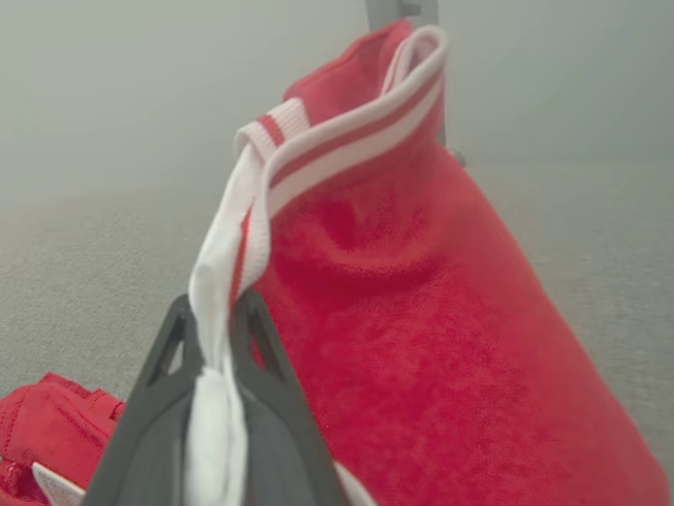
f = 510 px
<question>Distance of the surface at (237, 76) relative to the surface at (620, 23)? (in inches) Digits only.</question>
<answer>17.3</answer>
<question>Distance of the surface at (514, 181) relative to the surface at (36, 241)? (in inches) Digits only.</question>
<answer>17.3</answer>
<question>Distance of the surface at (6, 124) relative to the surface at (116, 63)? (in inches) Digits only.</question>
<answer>13.9</answer>
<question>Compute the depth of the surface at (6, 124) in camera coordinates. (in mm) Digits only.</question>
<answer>914</answer>
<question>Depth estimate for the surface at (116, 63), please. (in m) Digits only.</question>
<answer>0.759</answer>
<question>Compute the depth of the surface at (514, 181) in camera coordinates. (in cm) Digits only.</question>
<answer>38.9</answer>
